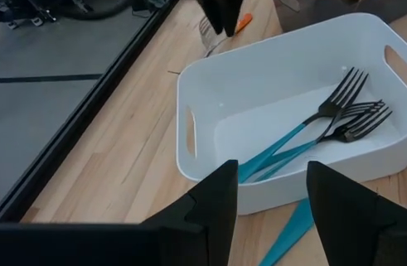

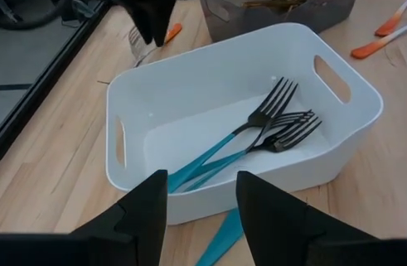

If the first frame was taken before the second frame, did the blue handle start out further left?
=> No
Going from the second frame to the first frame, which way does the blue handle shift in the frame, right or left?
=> Right
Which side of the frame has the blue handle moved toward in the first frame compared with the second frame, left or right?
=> Right
